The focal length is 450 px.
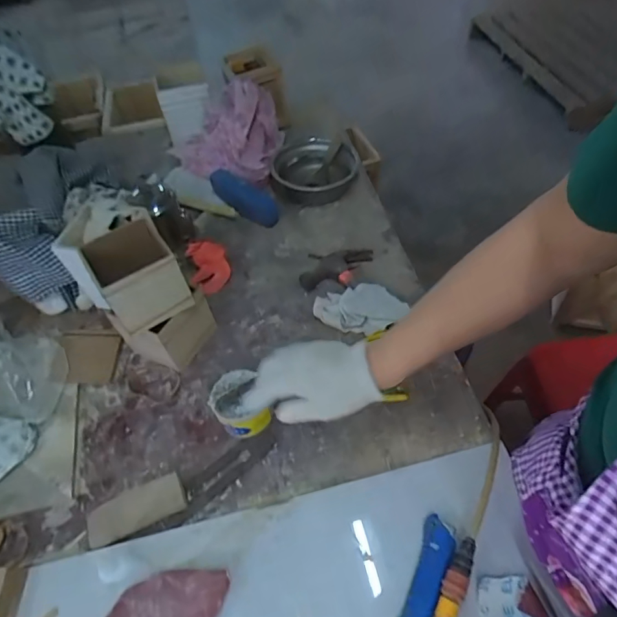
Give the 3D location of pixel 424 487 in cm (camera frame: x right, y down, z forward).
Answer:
(14.5, 22.3, 54.7)

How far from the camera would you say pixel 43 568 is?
1.761 feet

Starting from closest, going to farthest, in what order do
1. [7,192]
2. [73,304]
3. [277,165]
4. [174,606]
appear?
[174,606] → [73,304] → [277,165] → [7,192]

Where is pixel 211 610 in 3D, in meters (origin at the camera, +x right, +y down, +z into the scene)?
(-0.103, 0.323, 0.473)

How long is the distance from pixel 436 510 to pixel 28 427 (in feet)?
1.870

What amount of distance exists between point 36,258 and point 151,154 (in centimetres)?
44.0

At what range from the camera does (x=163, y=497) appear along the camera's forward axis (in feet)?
1.897

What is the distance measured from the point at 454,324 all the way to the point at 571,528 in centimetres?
22.0

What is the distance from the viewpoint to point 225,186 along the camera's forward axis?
88.9cm

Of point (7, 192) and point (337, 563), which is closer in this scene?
point (337, 563)

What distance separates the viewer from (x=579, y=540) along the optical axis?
0.825ft

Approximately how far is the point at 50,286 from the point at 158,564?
47.6cm

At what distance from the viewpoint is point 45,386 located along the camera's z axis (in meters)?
0.701

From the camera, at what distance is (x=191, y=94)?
0.959 m

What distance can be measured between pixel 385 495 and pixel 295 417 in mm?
161

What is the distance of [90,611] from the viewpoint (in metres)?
0.508

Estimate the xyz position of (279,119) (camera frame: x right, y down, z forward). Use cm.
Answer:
(-6.2, -41.7, 103.8)

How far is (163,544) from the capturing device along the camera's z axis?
535 mm

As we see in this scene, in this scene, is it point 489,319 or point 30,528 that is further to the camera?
point 30,528

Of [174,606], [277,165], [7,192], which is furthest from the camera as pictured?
[7,192]

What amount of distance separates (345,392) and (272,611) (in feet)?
0.853

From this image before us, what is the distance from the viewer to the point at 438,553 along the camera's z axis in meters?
0.494
